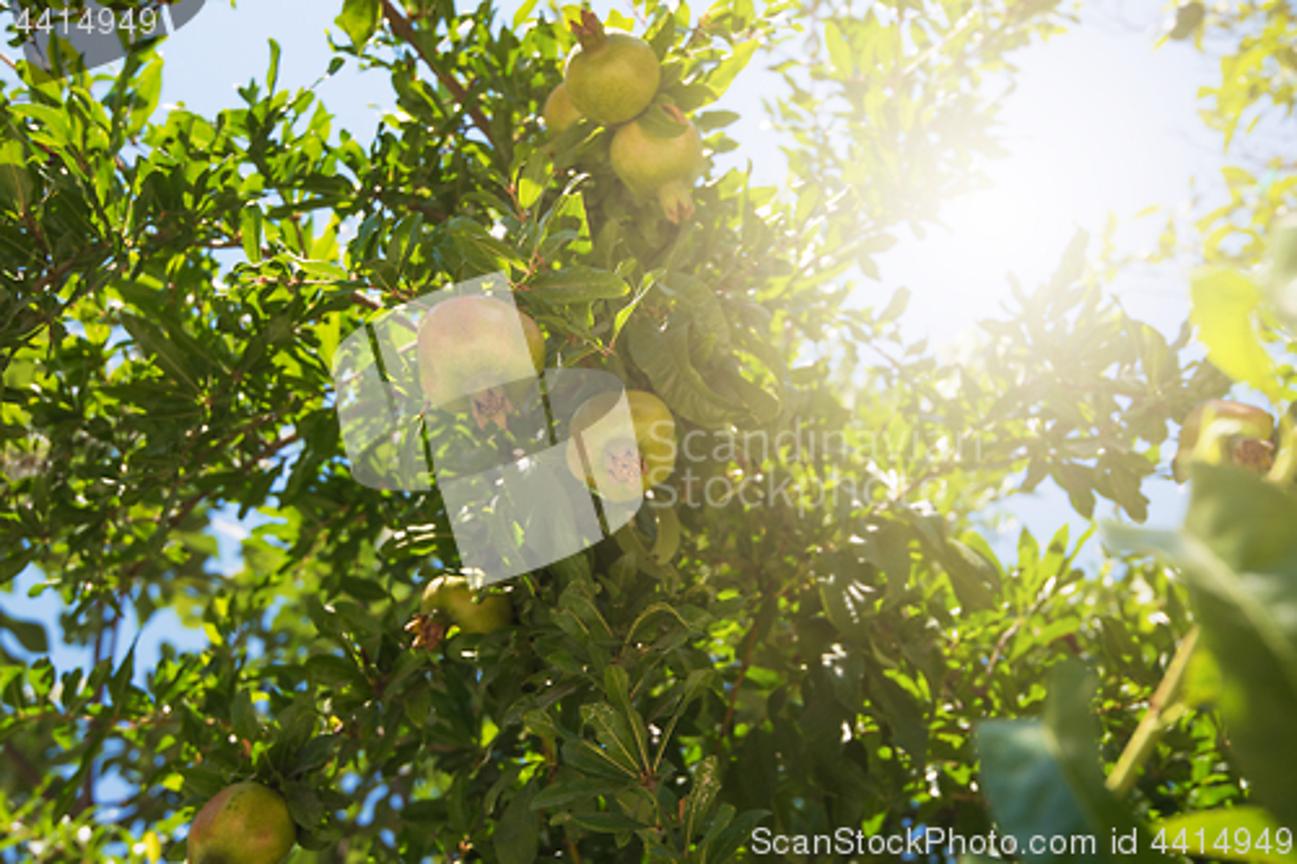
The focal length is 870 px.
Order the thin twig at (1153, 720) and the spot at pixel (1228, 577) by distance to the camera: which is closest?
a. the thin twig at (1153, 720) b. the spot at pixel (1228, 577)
b.
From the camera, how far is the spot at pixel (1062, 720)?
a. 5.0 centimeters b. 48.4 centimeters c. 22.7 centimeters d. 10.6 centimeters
c.
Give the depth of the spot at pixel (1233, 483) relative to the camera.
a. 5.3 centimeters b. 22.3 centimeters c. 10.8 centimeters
b.
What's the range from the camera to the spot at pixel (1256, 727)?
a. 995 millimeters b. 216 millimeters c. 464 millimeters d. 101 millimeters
b.
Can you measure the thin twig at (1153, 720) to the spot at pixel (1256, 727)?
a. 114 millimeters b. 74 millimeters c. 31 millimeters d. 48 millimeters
d.
